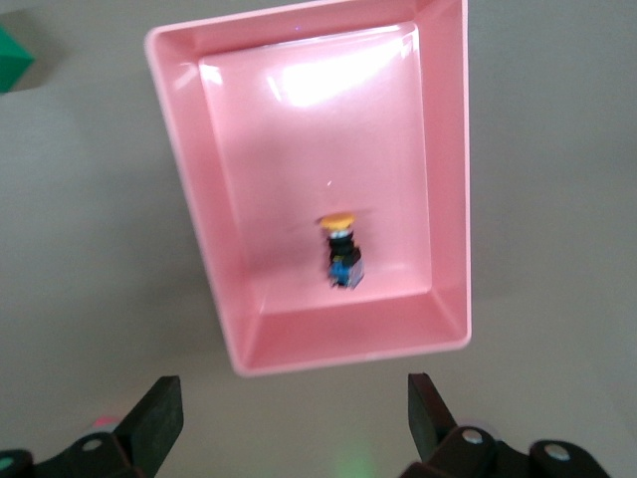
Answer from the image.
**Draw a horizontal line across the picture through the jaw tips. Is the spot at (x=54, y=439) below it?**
Yes

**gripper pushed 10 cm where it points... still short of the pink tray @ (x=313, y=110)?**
Yes

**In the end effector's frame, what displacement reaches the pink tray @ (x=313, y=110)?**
Right: 0.5 cm / up: 16.7 cm / forward: 25.7 cm

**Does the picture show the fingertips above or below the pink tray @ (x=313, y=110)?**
Below

